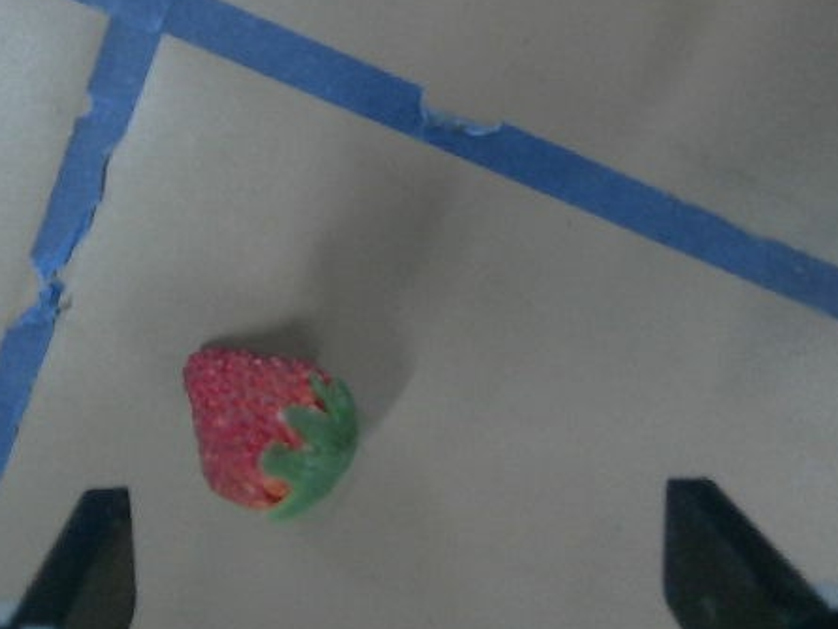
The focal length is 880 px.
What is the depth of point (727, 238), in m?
0.172
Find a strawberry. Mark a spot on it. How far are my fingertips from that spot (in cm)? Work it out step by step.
Where the fingertips would meet: at (393, 504), depth ≈ 16.0 cm
Strawberry: at (275, 422), depth ≈ 16.3 cm
Forward = object depth − fingertip depth = 16.3 − 16.0 = 0.3 cm
Right of the fingertips ≈ -2.2 cm
Down from the fingertips ≈ -1.4 cm
Distance = √(forward² + right² + down²) = √(0.3² + (-2.2)² + (-1.4)²) = 2.6 cm
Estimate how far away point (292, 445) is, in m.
0.162
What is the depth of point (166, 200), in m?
0.175
